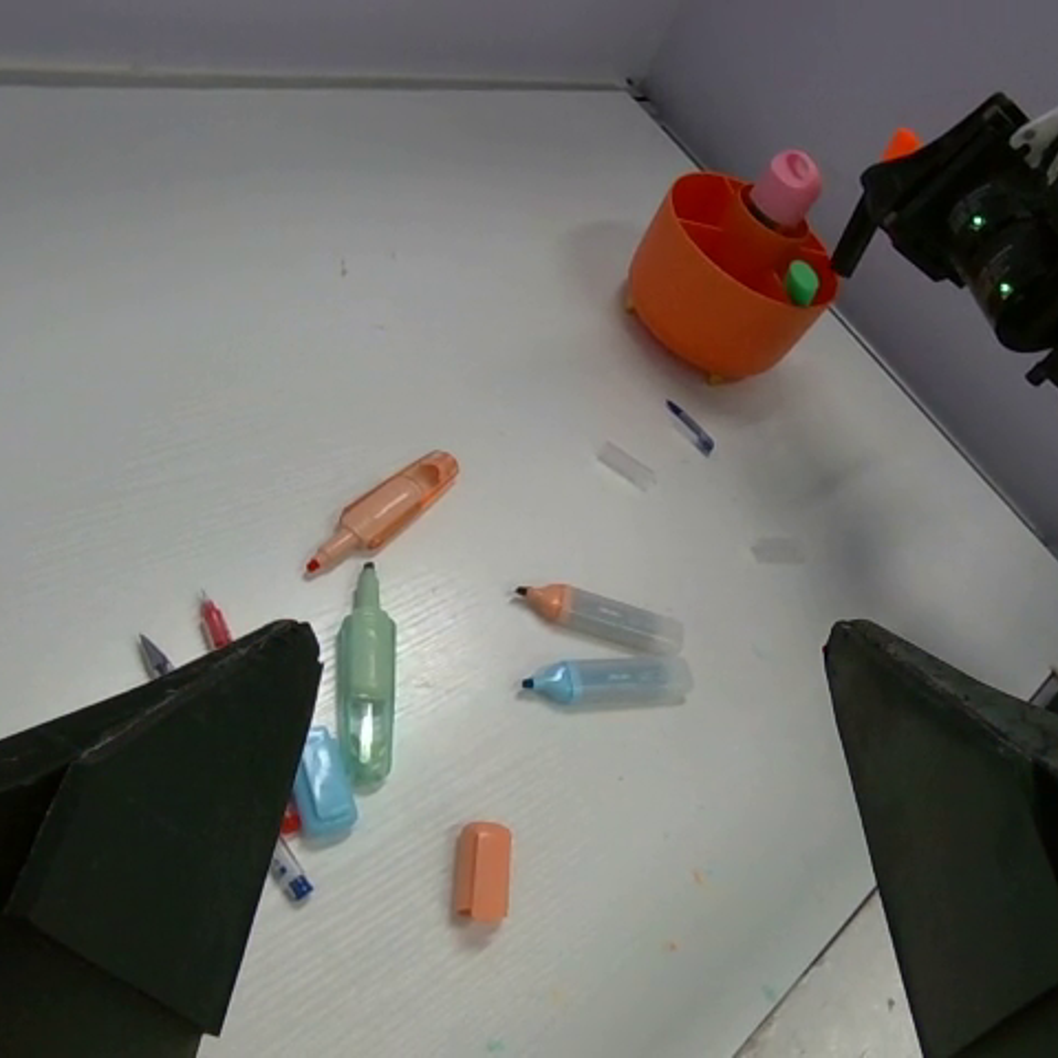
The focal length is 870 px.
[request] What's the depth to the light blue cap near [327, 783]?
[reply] About 0.367 meters
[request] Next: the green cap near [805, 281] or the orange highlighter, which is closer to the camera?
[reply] The orange highlighter
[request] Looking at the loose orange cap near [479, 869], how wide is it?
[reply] About 0.025 meters
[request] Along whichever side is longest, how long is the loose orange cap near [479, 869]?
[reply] About 0.042 meters
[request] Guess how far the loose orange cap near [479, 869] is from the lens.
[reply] About 0.375 meters
